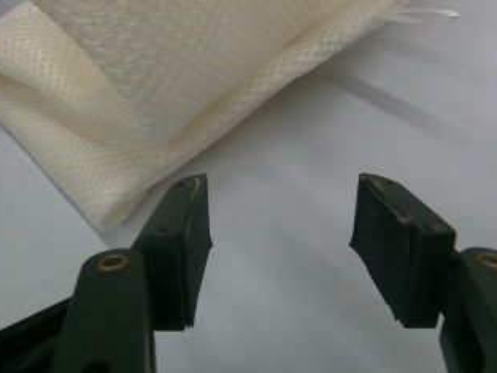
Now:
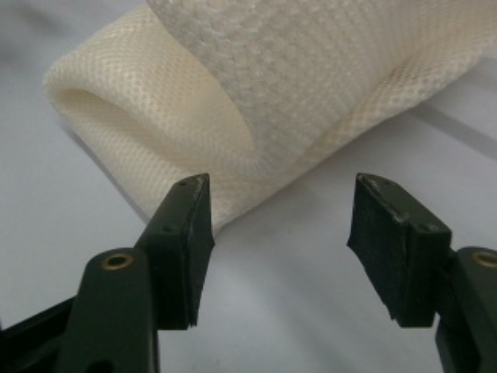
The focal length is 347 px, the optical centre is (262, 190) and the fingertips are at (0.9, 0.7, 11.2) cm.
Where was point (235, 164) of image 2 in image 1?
[137, 135]
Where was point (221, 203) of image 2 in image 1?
[128, 173]
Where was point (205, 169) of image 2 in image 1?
[115, 142]
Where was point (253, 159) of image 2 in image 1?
[140, 134]
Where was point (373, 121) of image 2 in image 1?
[273, 85]
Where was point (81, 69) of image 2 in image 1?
out of view
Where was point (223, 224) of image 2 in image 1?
[135, 194]
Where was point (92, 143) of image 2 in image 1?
[12, 126]
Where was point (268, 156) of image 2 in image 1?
[154, 131]
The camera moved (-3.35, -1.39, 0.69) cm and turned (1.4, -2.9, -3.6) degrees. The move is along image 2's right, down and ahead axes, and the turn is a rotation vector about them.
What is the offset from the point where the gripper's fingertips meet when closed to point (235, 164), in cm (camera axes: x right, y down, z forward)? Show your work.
Match in image 1: (137, 135)
Lens distortion: small
Without the rotation = (137, 135) rotated by (-1.4, 2.9, 3.6) degrees = (160, 137)
Parallax in x = 160 − 235 = -75 px
Pixels from centre = 160 − 262 = -102 px
Depth = (focal length × move right − pixels from centre × move ahead) / parallax = (347 × (-3.35) − (-102) × 0.69) / (-75) = (-1162.45 − (-70.38)) / (-75) = -1092.07 / (-75) = 14.6 cm
Right of the camera = (x − centre x) × depth / focal length = (235 − 262) × 14.6 / 347 = -1.1 cm
Down from the camera = (y − centre y) × depth / focal length = (164 − 190) × 14.6 / 347 = -1.1 cm
Offset = (right, down, depth) − fingertips = (-1.1, -1.1, 14.6) − (0.9, 0.7, 11.2) = (-2.0, -1.8, 3.4) cm
If I closed now, would that point be between the fingertips? no
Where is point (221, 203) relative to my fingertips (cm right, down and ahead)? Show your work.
Match in image 1: (128, 173)
Lens distortion: small
Without the rotation = (128, 173) rotated by (-1.4, 2.9, 3.6) degrees = (149, 174)
Parallax in x = 149 − 221 = -72 px
Pixels from centre = 149 − 262 = -113 px
Depth = (focal length × move right − pixels from centre × move ahead) / parallax = (347 × (-3.35) − (-113) × 0.69) / (-72) = (-1162.45 − (-77.97)) / (-72) = -1084.48 / (-72) = 15.1 cm
Right of the camera = (x − centre x) × depth / focal length = (221 − 262) × 15.1 / 347 = -1.8 cm
Down from the camera = (y − centre y) × depth / focal length = (203 − 190) × 15.1 / 347 = 0.6 cm
Offset = (right, down, depth) − fingertips = (-1.8, 0.6, 15.1) − (0.9, 0.7, 11.2) = (-2.7, -0.1, 3.9) cm
If I closed now, would that point be between the fingertips? no
